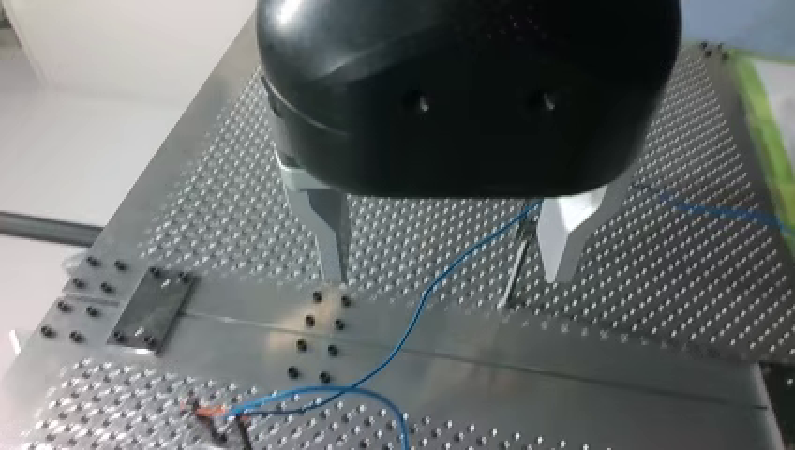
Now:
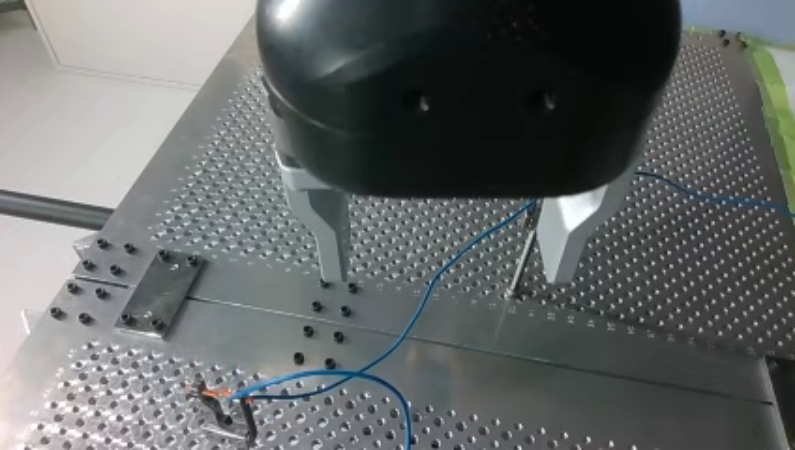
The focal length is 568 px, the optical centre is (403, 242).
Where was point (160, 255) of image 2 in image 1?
[151, 272]
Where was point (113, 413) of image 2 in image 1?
[106, 431]
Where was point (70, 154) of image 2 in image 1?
[58, 173]
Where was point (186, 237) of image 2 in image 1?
[177, 253]
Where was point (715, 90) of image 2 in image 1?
[700, 100]
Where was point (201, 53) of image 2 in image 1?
[190, 70]
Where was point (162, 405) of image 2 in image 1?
[155, 423]
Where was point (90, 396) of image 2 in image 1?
[83, 415]
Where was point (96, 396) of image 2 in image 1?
[89, 415]
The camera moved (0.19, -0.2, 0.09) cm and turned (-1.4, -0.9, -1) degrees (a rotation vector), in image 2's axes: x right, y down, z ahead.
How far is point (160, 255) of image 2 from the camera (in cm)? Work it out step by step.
In image 1: (151, 272)
Lens distortion: small
Without the rotation = (151, 272) rotated by (1.4, 0.9, 1) degrees = (161, 254)
Parallax in x = 161 - 160 = 1 px, too small to triangulate
Estimated depth ≈ 59.9 cm
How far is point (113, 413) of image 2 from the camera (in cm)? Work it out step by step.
In image 1: (106, 431)
Lens distortion: small
Without the rotation = (106, 431) rotated by (1.4, 0.9, 1) degrees = (116, 409)
Parallax in y = 409 - 413 = -4 px, too small to triangulate
Estimated depth ≈ 49.4 cm
